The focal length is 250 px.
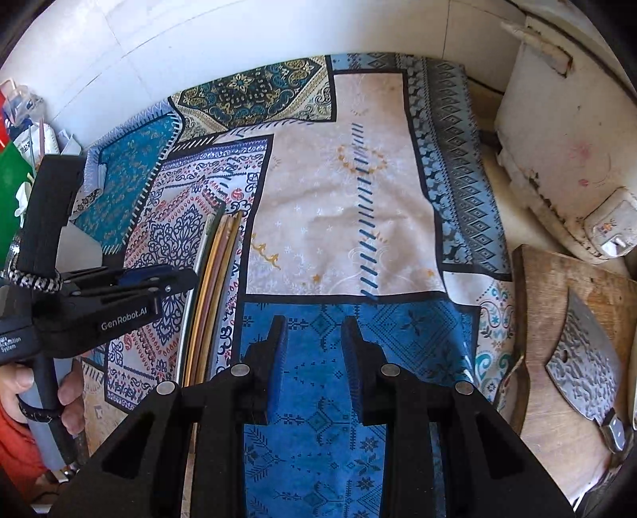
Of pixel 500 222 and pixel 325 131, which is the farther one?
pixel 325 131

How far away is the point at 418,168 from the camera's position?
0.735 feet

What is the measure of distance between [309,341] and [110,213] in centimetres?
34.2

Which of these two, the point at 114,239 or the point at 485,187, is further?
the point at 114,239

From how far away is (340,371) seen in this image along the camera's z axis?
6.51 inches

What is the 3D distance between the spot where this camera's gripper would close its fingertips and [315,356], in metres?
0.05

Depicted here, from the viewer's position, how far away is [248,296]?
19.6 cm

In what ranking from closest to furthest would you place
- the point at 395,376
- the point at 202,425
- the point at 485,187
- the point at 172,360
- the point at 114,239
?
the point at 202,425 → the point at 395,376 → the point at 172,360 → the point at 485,187 → the point at 114,239

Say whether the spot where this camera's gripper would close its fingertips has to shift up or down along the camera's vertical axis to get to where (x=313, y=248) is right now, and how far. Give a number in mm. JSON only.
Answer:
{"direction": "up", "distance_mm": 49}

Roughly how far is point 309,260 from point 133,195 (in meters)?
0.28

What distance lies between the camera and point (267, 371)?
7.6cm

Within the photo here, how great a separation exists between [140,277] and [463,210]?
29.4 centimetres

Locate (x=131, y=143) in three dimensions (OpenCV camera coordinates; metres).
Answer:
(-0.343, -0.229, 0.333)

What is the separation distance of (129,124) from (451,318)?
0.51 meters

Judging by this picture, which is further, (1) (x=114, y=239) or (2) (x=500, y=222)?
(1) (x=114, y=239)

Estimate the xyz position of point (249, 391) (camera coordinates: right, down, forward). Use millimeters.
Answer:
(-19, 40, 68)

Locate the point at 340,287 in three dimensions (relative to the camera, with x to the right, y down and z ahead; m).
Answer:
(0.023, 0.018, 0.188)

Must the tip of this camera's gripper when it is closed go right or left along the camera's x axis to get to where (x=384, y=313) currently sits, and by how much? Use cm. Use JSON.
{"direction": "right", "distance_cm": 5.4}

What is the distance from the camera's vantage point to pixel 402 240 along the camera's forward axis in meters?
0.19

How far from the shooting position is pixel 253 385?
2.75 inches

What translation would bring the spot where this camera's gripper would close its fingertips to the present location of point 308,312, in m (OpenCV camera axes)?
(-0.003, 0.001, 0.056)

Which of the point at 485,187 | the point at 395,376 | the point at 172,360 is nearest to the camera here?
the point at 395,376

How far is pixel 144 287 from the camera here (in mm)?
135

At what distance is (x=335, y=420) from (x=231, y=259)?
0.15 metres

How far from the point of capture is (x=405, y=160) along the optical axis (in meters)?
0.23

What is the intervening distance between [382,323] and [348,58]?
0.30 m

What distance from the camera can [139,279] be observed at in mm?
161
